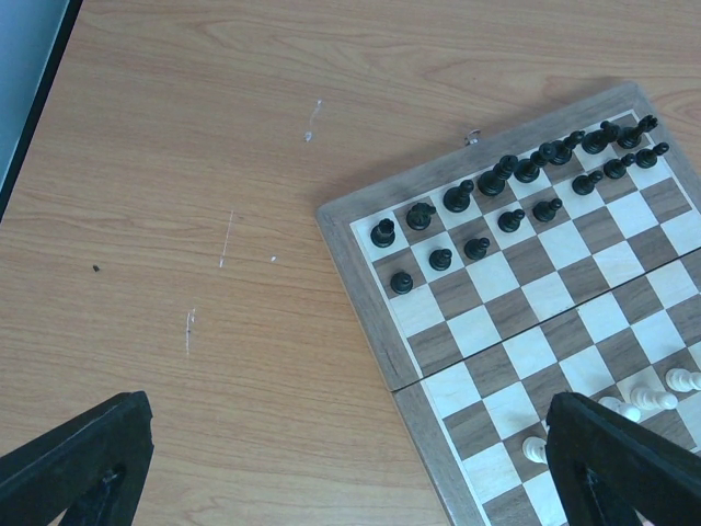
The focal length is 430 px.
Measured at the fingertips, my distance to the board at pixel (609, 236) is 305 millimetres.
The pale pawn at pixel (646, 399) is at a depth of 293 millimetres.
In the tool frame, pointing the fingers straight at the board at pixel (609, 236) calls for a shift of 196 millimetres right and 43 millimetres down.
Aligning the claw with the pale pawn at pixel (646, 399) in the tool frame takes 206 millimetres right and 136 millimetres down.
